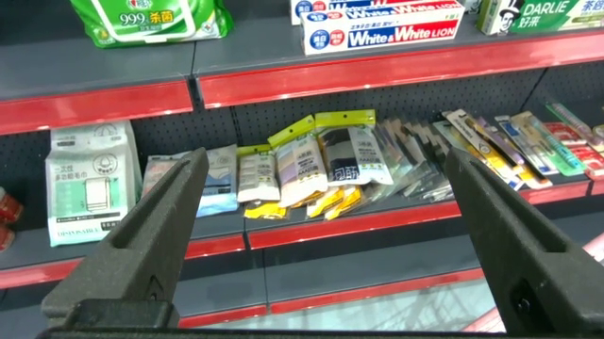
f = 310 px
the spot at (261, 321) z distance from camera - 1.06 meters
the spot at (281, 130)-the spot at (194, 286) closer to camera - The spot at (281, 130)
closer: the spot at (25, 107) or the spot at (25, 43) - The spot at (25, 107)
